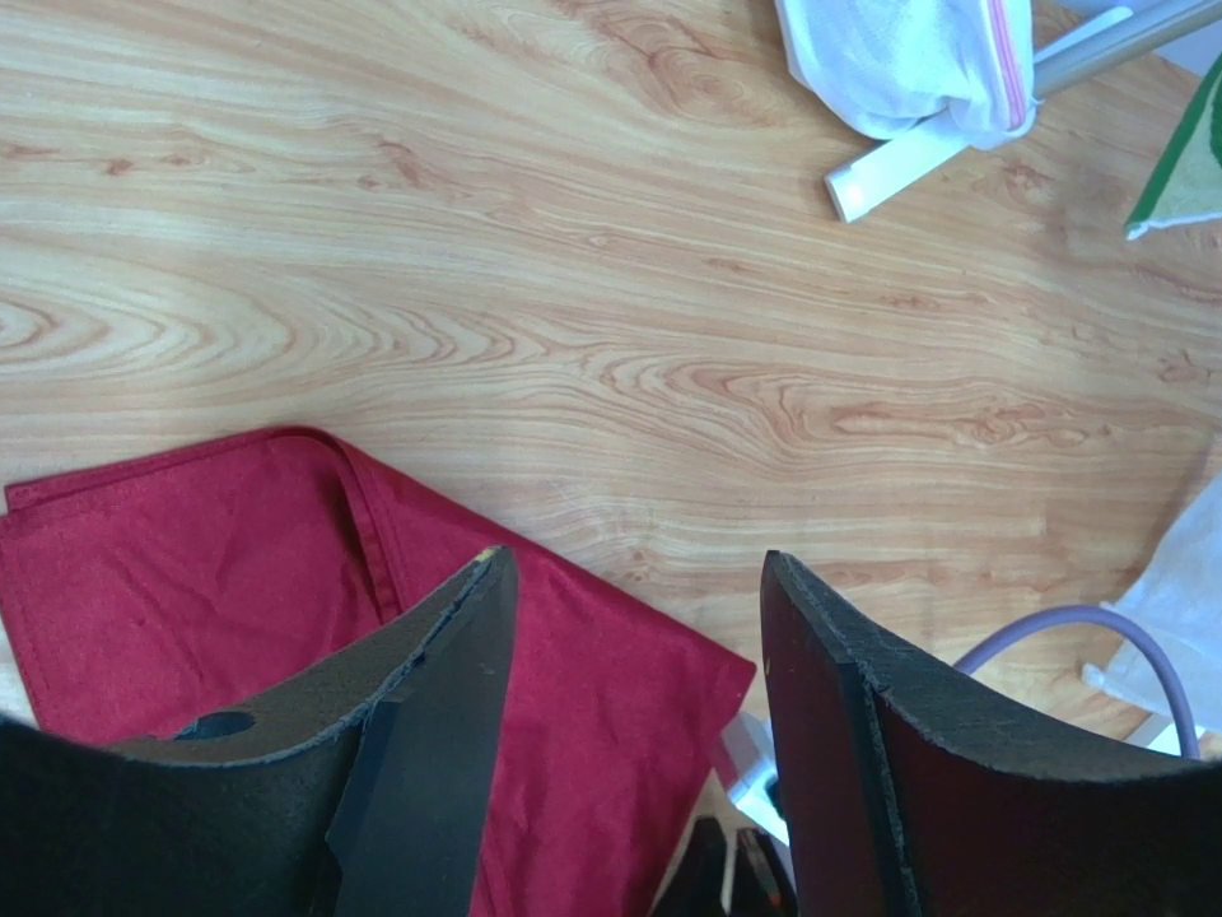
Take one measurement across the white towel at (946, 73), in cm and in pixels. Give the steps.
Real size ≈ 13.1 cm
Edges: (792, 73), (1031, 73)
Size in pixels = 1031 - 792 = 239 px
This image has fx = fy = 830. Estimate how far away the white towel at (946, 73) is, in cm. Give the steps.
Depth = focal length * real size / size in pixels = 830 * 13.1 / 239 = 45.5 cm
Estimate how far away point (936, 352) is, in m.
0.553
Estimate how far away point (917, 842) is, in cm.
6.7
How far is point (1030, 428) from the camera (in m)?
0.599
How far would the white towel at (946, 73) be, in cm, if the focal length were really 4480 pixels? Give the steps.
Depth = focal length * real size / size in pixels = 4480 * 13.1 / 239 = 245.6 cm
